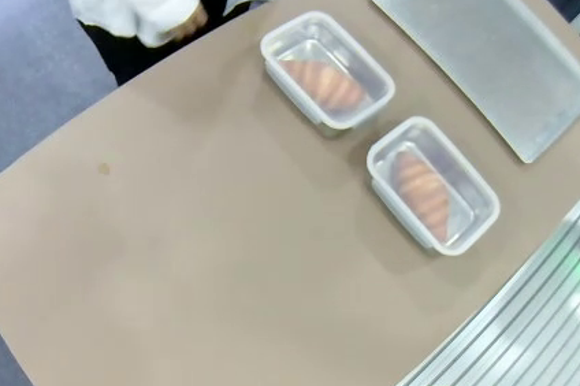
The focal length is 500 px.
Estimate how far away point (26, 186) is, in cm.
65.6
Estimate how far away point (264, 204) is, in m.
0.69
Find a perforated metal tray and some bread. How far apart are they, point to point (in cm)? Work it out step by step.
Perforated metal tray: at (450, 4), depth ≈ 80.7 cm
Bread: at (420, 186), depth ≈ 70.3 cm
Offset in the image plane ≈ 39.5 cm
Depth offset = 80.7 - 70.3 = 10.4 cm
Total distance = √(offset in the image plane² + depth offset²) = √(39.5² + 10.4²) = 40.8 cm
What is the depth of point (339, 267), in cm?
68.4
